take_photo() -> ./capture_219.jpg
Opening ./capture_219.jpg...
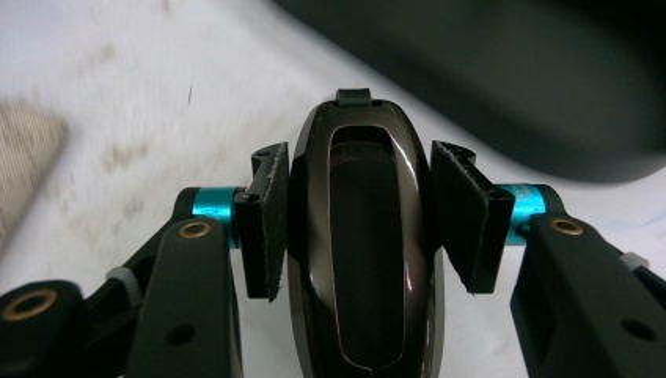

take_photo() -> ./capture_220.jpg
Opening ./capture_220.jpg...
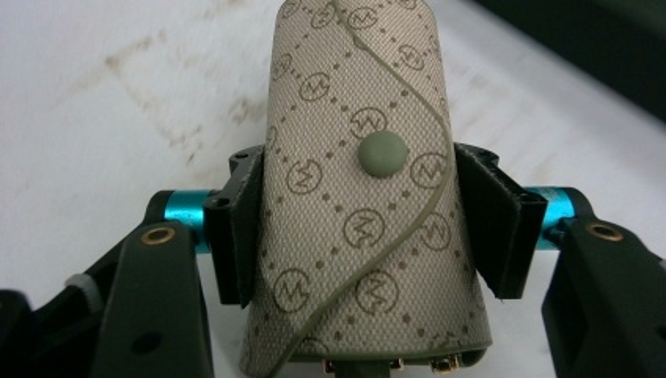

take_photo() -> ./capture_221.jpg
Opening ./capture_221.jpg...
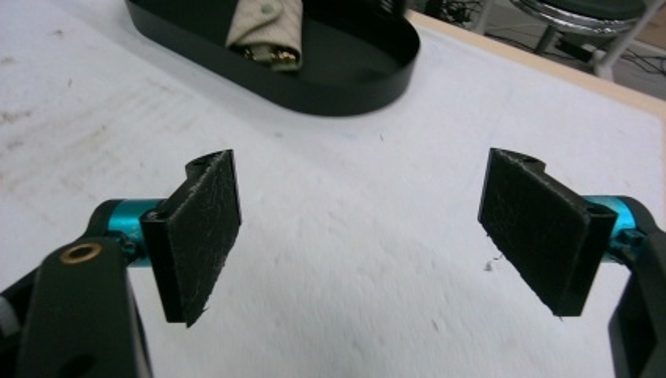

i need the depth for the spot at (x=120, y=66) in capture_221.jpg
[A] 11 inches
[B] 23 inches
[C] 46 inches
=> A
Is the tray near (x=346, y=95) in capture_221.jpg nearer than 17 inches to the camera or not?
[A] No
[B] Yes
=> B
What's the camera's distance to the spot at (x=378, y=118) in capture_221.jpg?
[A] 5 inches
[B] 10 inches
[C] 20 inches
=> B
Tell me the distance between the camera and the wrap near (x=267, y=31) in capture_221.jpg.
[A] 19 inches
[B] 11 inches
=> B
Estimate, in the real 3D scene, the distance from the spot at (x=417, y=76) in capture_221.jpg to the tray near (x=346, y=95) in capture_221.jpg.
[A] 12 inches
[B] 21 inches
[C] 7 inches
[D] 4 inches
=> D
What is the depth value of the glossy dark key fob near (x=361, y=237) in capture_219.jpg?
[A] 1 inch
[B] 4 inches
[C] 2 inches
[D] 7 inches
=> B
